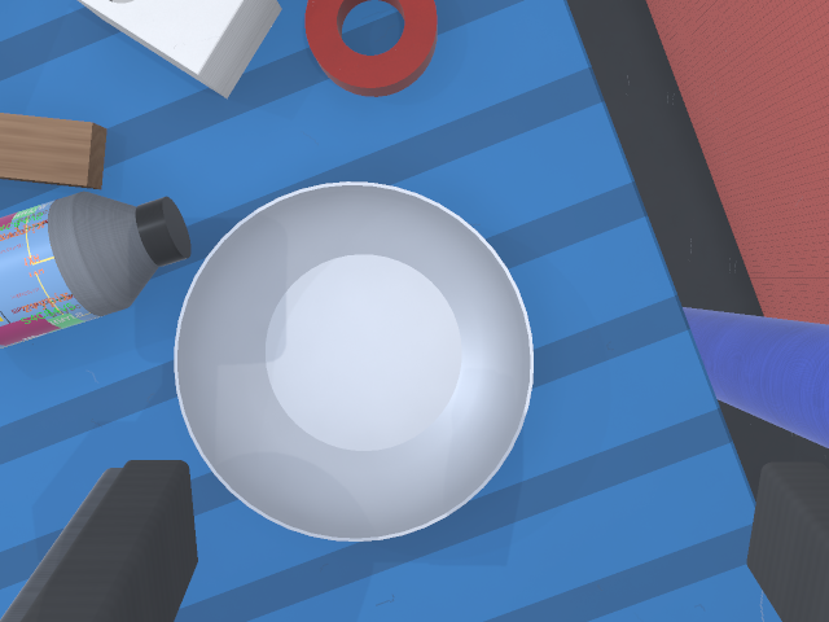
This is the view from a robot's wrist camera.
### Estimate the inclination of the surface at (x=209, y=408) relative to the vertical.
23°

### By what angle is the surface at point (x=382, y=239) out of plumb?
52°

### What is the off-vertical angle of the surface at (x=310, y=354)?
90°

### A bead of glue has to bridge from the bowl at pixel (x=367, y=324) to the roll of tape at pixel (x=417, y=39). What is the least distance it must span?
0.05 metres

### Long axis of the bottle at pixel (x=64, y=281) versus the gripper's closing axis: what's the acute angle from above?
18°

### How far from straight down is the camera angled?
3°

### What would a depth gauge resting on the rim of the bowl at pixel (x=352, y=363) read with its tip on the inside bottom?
0.05 metres

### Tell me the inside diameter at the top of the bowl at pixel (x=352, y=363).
0.16 metres

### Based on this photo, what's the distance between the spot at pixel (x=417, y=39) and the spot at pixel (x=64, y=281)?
0.19 metres

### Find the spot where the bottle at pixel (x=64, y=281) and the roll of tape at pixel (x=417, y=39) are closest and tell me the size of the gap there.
0.09 metres

